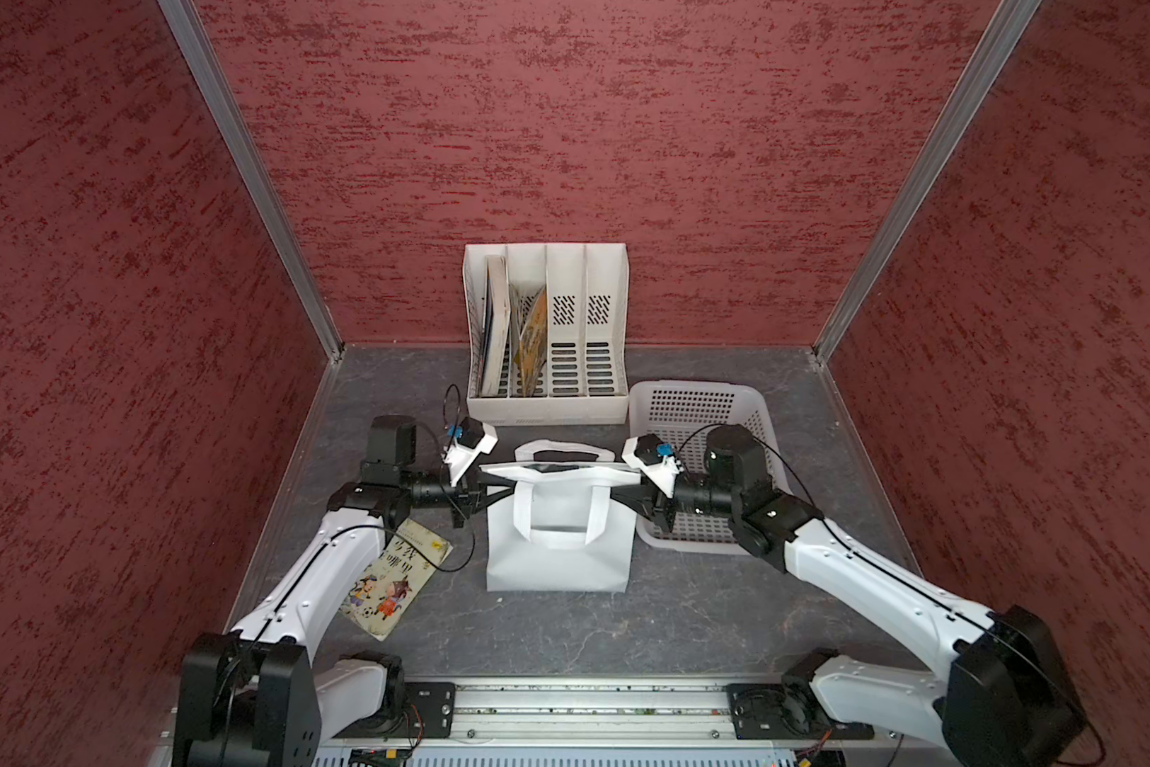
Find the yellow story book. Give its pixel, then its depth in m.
(529, 313), 0.967 m
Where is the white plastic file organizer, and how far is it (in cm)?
(541, 321), 104.1 cm
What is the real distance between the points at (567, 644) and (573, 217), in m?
0.767
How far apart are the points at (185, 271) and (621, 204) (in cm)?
73.7
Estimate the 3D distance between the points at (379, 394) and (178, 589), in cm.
50.1
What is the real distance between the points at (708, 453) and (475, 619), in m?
0.481
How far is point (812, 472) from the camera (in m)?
1.025
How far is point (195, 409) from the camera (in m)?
0.793
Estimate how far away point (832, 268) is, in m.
1.100
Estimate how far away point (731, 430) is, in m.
0.655
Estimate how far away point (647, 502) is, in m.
0.694
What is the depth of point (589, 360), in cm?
119.9
